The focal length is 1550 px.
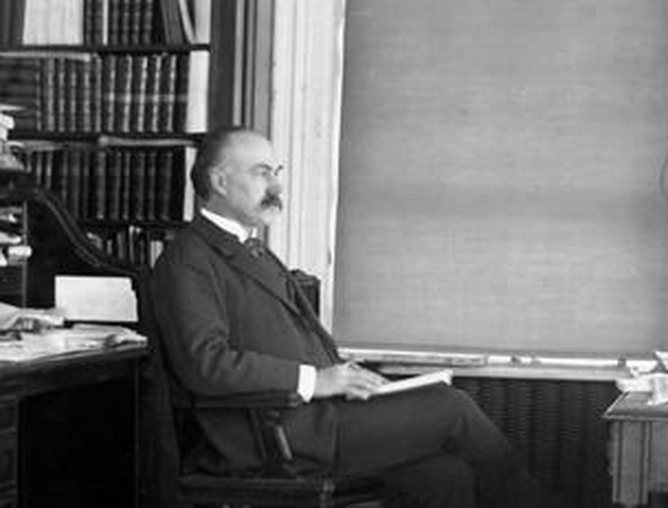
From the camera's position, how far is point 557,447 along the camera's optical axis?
473cm

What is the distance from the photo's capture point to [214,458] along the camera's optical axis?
3.54 meters

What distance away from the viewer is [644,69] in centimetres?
477

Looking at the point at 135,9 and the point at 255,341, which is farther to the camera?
the point at 135,9

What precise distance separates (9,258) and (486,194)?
1.55 meters

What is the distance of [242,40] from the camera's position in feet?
15.8

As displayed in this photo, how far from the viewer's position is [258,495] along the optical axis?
11.3 ft

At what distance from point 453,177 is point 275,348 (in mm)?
1294

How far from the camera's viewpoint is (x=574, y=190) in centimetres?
482

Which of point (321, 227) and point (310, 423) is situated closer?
point (310, 423)

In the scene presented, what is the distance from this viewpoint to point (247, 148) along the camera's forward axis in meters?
3.90

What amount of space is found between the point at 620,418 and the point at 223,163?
1.53 metres

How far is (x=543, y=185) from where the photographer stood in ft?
15.9

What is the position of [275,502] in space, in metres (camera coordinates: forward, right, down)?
(3.43, -0.13, 0.55)

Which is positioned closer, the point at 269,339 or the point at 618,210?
the point at 269,339

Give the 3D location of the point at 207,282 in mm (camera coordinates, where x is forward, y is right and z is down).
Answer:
(3696, -301, 68)

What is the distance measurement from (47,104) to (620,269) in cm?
185

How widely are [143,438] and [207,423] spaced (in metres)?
0.65

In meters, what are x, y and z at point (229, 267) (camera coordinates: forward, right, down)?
(3.83, -0.26, 0.03)

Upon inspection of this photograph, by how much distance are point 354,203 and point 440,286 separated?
0.39m

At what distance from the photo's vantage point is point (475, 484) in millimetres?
3861
